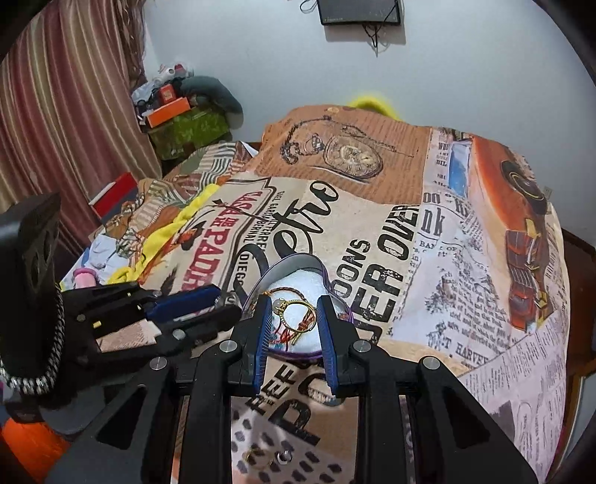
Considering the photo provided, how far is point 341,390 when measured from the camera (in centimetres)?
6.6

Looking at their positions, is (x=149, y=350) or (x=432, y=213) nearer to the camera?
(x=149, y=350)

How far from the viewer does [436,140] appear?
47.8 cm

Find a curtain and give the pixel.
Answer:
[56, 112]

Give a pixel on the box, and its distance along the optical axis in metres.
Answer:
(294,263), 0.226 metres

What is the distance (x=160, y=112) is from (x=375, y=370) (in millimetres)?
1543

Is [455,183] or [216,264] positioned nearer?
[216,264]

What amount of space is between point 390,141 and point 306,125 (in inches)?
8.34

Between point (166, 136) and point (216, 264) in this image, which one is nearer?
point (216, 264)

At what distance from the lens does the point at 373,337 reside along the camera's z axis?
18.4 cm

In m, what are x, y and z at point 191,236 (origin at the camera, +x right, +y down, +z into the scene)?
(-0.142, -0.013, 0.310)

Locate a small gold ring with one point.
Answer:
(257,456)

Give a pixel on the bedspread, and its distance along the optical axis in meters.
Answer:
(410,242), 0.254 meters

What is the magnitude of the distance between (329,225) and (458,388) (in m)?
0.26

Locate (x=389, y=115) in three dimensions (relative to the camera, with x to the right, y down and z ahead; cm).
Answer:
(53.5, -70.4, 101.3)

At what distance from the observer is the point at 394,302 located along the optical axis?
20.7cm

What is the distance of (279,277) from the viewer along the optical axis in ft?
0.75

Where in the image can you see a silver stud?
(284, 457)

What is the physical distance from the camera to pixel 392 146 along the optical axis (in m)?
0.48

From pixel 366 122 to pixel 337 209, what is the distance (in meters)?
0.36

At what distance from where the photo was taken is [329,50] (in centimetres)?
87.0

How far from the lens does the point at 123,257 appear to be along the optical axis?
0.59 m
